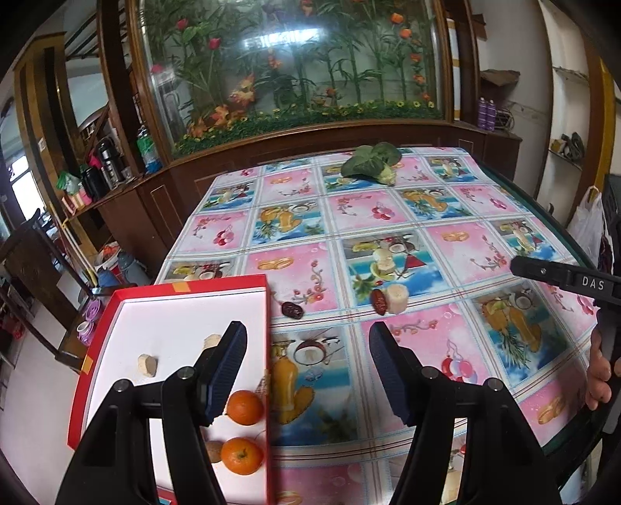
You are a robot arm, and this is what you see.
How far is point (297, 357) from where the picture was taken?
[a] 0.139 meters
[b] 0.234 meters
[b]
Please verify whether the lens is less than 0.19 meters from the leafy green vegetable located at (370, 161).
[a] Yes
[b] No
[b]
